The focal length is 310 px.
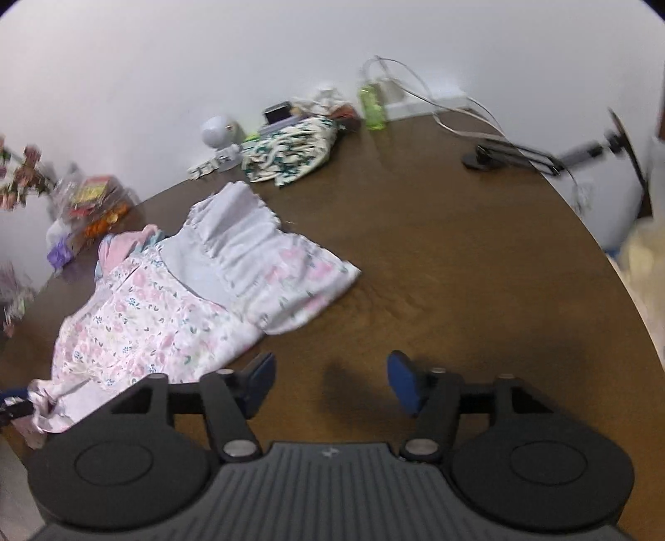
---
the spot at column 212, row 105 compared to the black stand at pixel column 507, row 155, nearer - the black stand at pixel column 507, row 155
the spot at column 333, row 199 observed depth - 38.2 cm
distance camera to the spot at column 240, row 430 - 6.2 cm
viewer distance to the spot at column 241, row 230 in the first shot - 36.3 cm
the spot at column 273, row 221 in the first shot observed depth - 35.1 cm
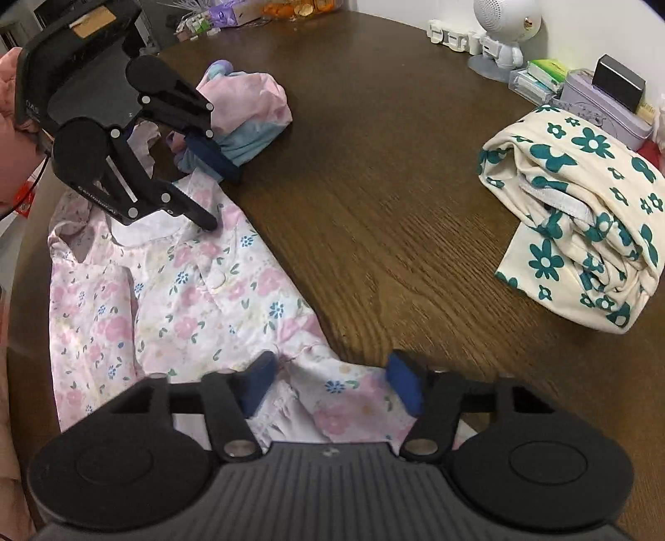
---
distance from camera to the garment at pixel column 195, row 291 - 20.1 cm
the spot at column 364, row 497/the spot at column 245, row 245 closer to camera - the spot at column 364, row 497
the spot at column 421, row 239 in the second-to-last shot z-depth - 27.6 cm
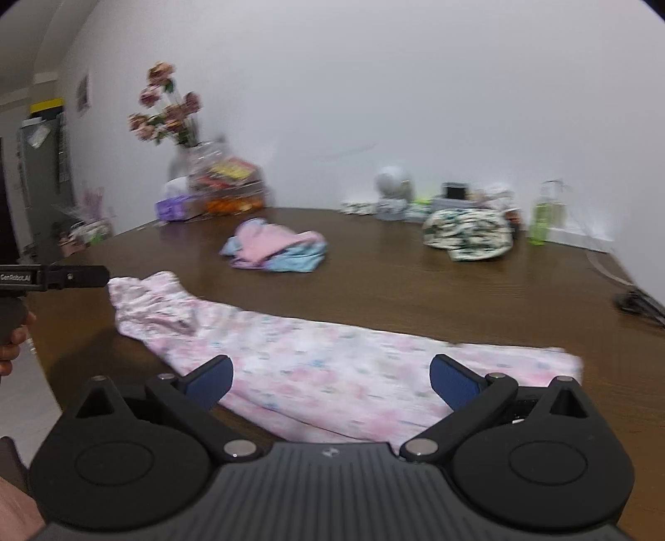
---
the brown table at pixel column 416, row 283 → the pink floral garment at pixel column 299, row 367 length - 22.1 cm
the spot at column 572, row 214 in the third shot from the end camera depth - 23.1 cm
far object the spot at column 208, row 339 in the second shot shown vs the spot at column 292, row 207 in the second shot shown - the spot at column 292, row 207 in the second shot shown
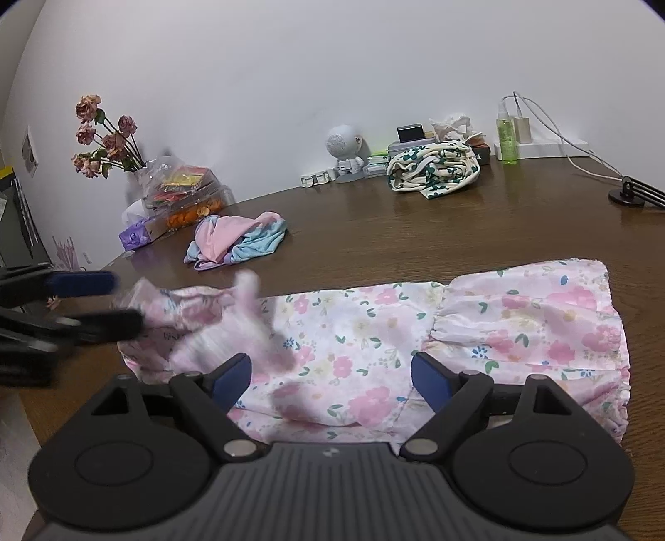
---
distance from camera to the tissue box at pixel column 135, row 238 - 84.3 cm
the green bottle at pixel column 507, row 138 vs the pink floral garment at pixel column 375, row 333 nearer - the pink floral garment
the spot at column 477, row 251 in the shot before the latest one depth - 49.2 cm
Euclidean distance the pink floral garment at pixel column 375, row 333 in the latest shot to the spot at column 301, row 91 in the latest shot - 70.9 cm
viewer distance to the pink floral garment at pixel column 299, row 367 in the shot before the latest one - 27.0 cm
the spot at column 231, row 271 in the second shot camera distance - 19.9 cm
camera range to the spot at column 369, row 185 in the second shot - 23.0 cm
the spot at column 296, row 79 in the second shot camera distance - 33.6 cm
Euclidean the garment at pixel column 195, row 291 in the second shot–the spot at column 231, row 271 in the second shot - 3.1 cm
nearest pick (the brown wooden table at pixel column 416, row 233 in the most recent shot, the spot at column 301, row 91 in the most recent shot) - the brown wooden table at pixel column 416, row 233 in the most recent shot
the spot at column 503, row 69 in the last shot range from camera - 47.3 cm
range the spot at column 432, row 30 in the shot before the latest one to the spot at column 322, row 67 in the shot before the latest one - 32.8 cm
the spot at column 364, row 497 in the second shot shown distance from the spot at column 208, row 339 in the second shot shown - 16.6 cm
